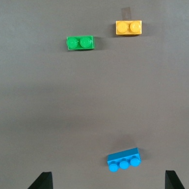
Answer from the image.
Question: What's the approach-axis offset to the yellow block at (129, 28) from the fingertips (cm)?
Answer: 31.7 cm forward.

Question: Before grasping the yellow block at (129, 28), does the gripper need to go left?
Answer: nope

